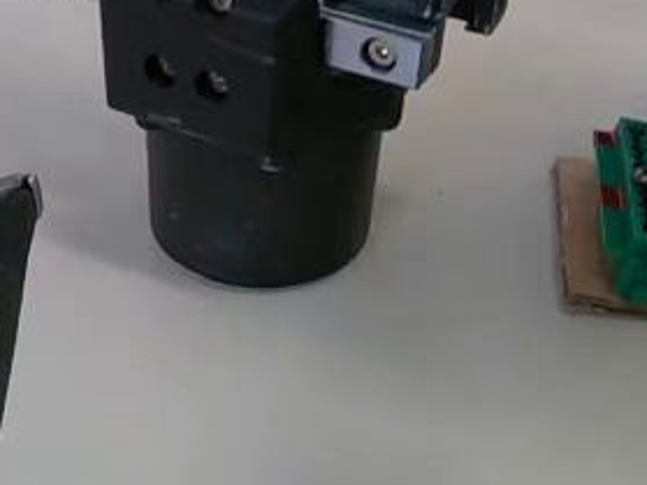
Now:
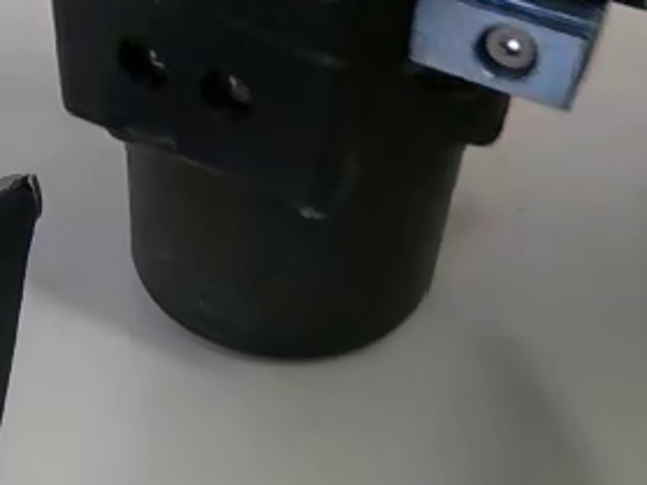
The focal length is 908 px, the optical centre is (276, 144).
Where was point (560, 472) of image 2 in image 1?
[447, 355]
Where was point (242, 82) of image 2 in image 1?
[220, 78]
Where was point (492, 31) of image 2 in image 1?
[371, 42]
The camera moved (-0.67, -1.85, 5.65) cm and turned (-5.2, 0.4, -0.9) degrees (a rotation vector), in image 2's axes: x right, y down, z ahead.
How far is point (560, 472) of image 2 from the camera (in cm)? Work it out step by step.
Match in image 1: (447, 355)
Lens distortion: small
Without the rotation = (447, 355) rotated by (5.2, -0.4, 0.9) degrees = (435, 272)
Parallax in y = 272 − 472 = -200 px
Pixels from centre = 272 − 144 = 128 px
Depth = (focal length × move down − pixels from centre × move ahead) / parallax = (908 × (-1.85) − 128 × 5.65) / (-200) = (-1679.8 − 723.2) / (-200) = -2403 / (-200) = 12.0 cm
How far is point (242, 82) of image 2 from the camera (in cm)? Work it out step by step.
Match in image 1: (220, 78)
Lens distortion: small
Without the rotation = (220, 78) rotated by (5.2, -0.4, 0.9) degrees = (215, -7)
Parallax in y = -7 − 82 = -89 px
Pixels from centre = -7 − 144 = -151 px
Depth = (focal length × move down − pixels from centre × move ahead) / parallax = (908 × (-1.85) − (-151) × 5.65) / (-89) = (-1679.8 − (-853.15)) / (-89) = -826.65 / (-89) = 9.3 cm
